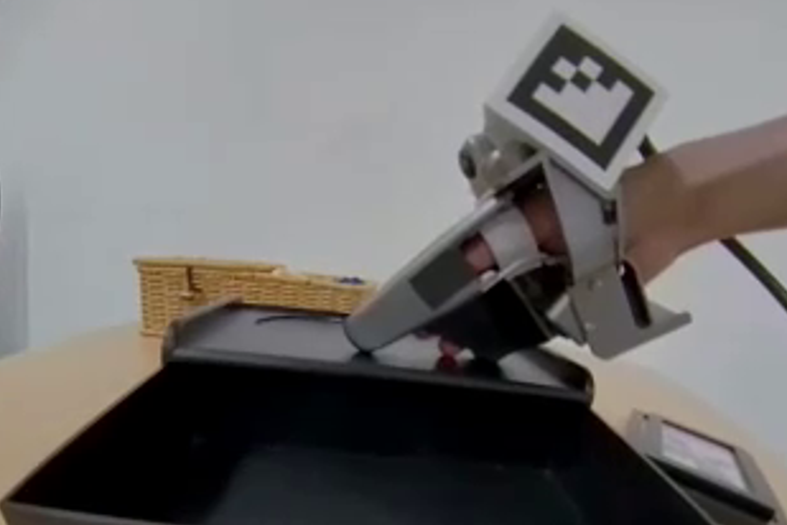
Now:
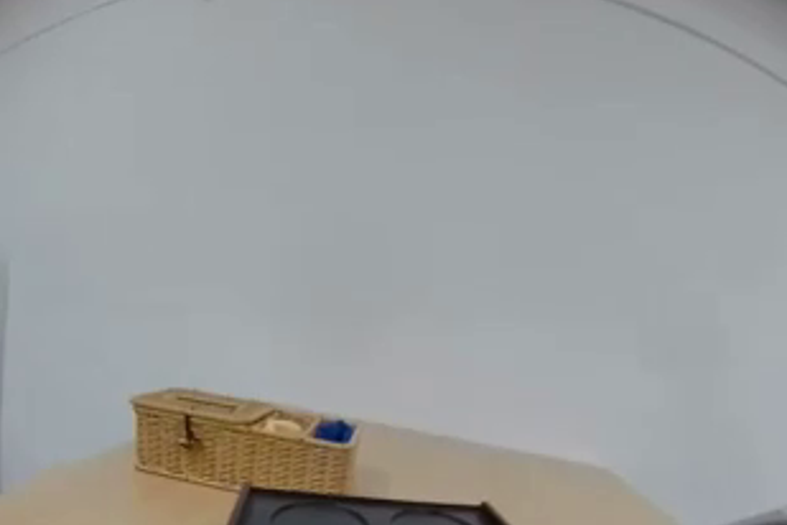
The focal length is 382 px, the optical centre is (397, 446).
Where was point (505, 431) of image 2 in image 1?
hidden
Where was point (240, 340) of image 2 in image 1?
[260, 231]
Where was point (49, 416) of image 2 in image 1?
[76, 333]
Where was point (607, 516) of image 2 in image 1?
[652, 396]
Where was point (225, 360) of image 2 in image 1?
[245, 254]
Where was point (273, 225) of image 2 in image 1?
[289, 110]
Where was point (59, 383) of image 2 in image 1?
[83, 298]
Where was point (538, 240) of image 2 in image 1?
hidden
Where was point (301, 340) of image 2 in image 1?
[323, 226]
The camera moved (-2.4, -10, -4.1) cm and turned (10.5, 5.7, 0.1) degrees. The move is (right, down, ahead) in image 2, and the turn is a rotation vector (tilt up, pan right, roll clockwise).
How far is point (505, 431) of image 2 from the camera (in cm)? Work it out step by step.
In image 1: hidden, so can't triangulate
Depth by eye ~ 97.3 cm
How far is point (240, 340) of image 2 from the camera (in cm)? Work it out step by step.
In image 1: (260, 231)
Lens distortion: too large to triangulate
Depth by eye ~ 96.8 cm
